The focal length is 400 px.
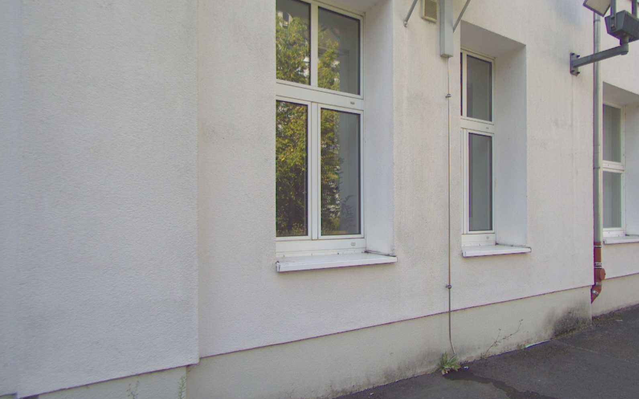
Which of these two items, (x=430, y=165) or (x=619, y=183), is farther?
(x=619, y=183)

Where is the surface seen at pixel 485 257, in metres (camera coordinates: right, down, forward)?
(1.93, 0.65, 4.58)

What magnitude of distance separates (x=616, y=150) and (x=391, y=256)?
20.1 feet

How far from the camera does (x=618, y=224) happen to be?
276 inches

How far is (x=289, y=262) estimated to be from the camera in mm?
3347

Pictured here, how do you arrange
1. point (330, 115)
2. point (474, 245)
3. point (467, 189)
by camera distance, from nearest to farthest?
point (330, 115), point (474, 245), point (467, 189)

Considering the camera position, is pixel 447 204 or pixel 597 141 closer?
pixel 447 204

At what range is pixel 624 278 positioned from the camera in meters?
6.23

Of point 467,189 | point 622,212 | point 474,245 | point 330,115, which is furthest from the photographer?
point 622,212

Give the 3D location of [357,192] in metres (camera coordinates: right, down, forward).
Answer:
(0.37, -0.07, 3.76)

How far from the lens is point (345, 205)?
4.12m

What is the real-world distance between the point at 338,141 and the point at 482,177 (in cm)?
210

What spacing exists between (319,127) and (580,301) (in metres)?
4.23

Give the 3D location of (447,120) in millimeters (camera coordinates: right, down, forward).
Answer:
(1231, -729, 3827)

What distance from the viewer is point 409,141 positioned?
11.7 ft

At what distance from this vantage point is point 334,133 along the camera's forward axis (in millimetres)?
4275

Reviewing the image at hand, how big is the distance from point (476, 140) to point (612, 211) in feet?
14.3

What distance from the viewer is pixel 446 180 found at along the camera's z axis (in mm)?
3795

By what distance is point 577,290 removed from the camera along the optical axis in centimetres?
508

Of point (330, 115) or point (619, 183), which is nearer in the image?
point (330, 115)

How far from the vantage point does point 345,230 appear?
4.04 m

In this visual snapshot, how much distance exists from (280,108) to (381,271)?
156 centimetres

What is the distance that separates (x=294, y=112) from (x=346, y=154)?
113 centimetres
